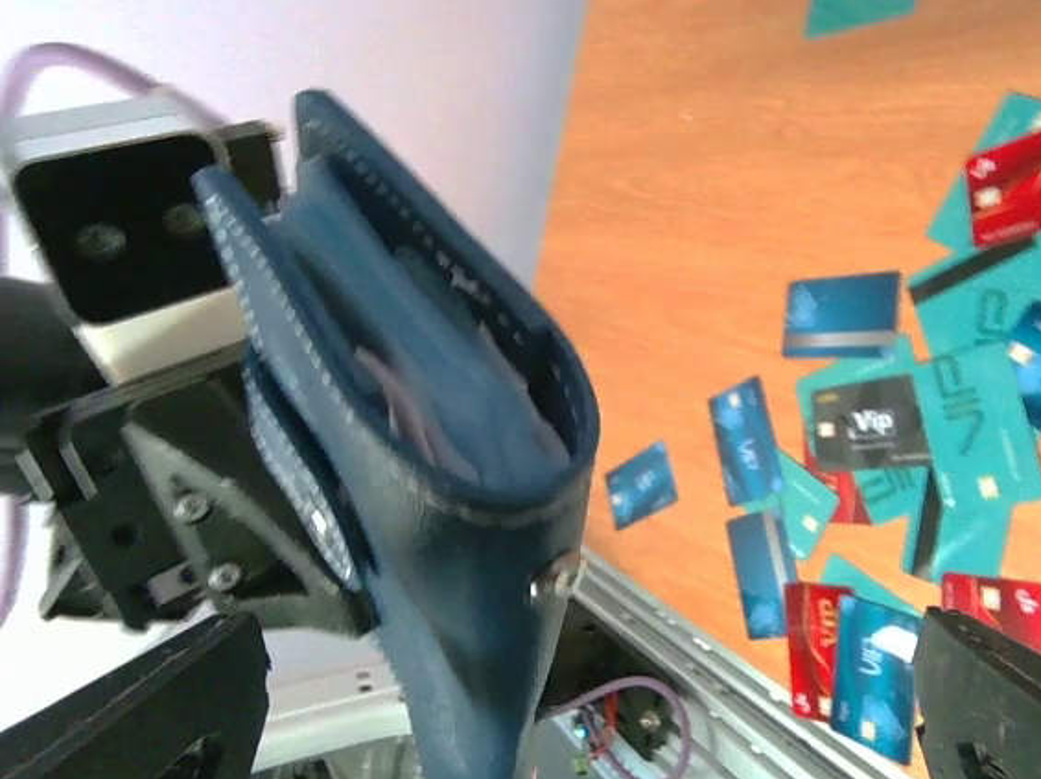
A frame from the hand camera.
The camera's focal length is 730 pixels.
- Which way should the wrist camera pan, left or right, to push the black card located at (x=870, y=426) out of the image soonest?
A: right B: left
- B
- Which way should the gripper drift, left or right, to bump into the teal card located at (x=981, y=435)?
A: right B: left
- A
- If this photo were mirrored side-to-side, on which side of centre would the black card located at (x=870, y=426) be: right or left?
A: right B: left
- B
